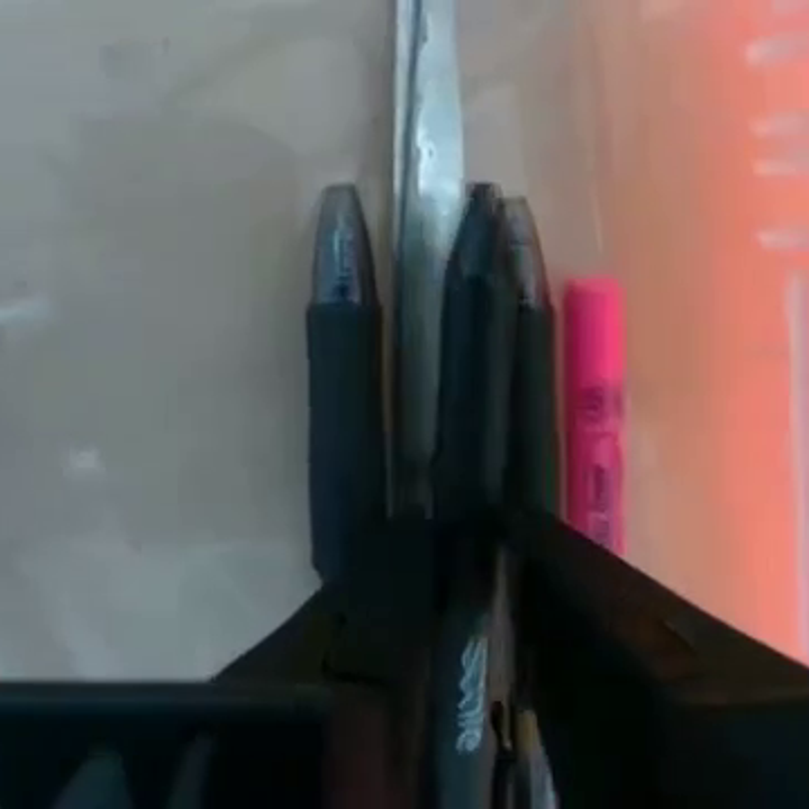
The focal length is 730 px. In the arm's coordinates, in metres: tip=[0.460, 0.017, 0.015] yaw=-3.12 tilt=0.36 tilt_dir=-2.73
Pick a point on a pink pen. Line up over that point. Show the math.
Pink pen: at (589, 405)
Going straight down, the gripper lands at: (466, 529)
Error right in the picture ~ 0.016 m
Error up in the picture ~ 0.019 m
Picture right, in the arm's axes = (cos(yaw), sin(yaw)) = (cos(-3.12), sin(-3.12)) = (-1.000, -0.022)
Picture up, in the arm's axes = (-sin(yaw), cos(yaw)) = (0.022, -1.000)
Move = error right * picture right + error up * picture up = 0.016 * (-1.000, -0.022) + 0.019 * (0.022, -1.000) = (-0.016, -0.019) m
Target = tip + move = (0.460, 0.017) + (-0.016, -0.019) = (0.444, -0.002) m
Length of the move = sqrt((-0.016)**2 + (-0.019)**2) = 0.025 m
Already lined up (within 0.02 m)? 0.025 >= 0.02, so no
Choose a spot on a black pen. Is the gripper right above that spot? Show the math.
Black pen: at (475, 304)
Going straight down, the gripper lands at: (466, 529)
Error right in the picture ~ -0.004 m
Error up in the picture ~ 0.034 m
Picture right, in the arm's axes = (cos(yaw), sin(yaw)) = (cos(-3.12), sin(-3.12)) = (-1.000, -0.022)
Picture up, in the arm's axes = (-sin(yaw), cos(yaw)) = (0.022, -1.000)
Move = error right * picture right + error up * picture up = -0.004 * (-1.000, -0.022) + 0.034 * (0.022, -1.000) = (0.005, -0.034) m
Target = tip + move = (0.460, 0.017) + (0.005, -0.034) = (0.465, -0.017) m
Length of the move = sqrt(0.005**2 + (-0.034)**2) = 0.034 m
Lined up (within 0.02 m)? 0.034 >= 0.02, so no
